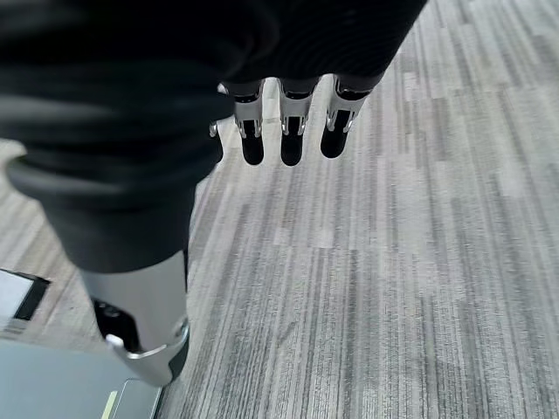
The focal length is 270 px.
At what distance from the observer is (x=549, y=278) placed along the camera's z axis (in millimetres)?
446

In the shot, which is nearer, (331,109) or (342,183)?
(331,109)

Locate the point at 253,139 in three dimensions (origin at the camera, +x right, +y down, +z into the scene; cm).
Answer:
(-0.8, -5.4, 17.8)

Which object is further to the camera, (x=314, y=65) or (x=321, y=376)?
(x=321, y=376)

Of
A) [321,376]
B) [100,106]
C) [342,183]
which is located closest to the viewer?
[100,106]

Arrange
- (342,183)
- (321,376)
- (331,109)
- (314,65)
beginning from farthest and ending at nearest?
(342,183)
(321,376)
(331,109)
(314,65)

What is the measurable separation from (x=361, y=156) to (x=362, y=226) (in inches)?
7.95

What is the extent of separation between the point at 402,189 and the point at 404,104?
282 millimetres

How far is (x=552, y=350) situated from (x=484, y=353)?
0.299 feet

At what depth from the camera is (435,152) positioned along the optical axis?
63.1 centimetres

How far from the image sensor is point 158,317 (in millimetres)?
72

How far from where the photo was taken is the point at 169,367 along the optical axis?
86 mm

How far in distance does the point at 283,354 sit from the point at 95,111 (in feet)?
1.764

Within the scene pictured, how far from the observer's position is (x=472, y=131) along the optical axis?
0.628 meters

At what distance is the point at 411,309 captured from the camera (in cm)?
48.5

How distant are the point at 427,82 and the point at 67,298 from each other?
1.121 metres

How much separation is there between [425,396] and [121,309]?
515mm

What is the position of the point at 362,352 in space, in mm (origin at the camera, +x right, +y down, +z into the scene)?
(167, 222, 475)

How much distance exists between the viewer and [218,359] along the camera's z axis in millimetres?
543

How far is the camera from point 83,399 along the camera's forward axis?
38.3 centimetres

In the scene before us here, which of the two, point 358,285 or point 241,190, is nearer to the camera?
point 358,285

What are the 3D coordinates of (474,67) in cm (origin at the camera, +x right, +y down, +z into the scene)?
(54.7, -40.6, 72.0)

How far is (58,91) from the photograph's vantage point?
4.2 cm
